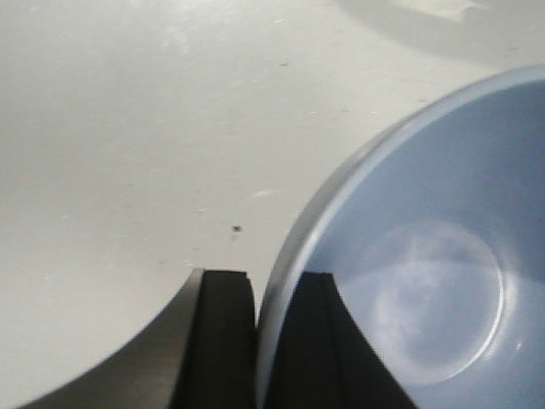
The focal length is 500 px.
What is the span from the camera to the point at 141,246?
23.5cm

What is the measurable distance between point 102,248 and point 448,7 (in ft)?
0.730

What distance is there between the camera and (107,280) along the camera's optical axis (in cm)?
23.2

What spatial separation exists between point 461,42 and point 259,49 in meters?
0.114

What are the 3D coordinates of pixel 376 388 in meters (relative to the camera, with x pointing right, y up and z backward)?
(0.016, -0.028, -0.079)

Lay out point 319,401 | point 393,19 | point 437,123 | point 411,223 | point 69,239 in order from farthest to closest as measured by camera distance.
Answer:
point 393,19
point 69,239
point 411,223
point 437,123
point 319,401

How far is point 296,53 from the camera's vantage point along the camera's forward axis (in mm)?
257

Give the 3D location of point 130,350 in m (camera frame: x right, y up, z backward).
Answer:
(-0.023, -0.024, -0.081)

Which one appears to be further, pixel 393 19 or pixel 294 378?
pixel 393 19

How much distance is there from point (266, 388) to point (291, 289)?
21 millimetres

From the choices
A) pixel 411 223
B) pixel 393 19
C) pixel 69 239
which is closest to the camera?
pixel 411 223

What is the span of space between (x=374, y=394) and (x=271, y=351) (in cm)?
2.1

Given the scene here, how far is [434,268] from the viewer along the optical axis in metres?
0.156

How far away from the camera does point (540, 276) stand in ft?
0.523

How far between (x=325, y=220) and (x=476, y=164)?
5.2cm

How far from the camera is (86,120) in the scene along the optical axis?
0.235 metres

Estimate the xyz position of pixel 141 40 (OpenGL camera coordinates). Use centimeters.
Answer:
(-6.4, 8.0, -24.3)

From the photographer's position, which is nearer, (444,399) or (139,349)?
(139,349)

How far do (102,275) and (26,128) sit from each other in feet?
0.251

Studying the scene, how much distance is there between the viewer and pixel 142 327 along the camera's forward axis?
23.3 cm

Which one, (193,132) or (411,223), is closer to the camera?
(411,223)

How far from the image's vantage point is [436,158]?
135 millimetres

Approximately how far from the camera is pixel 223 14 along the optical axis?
0.251 m
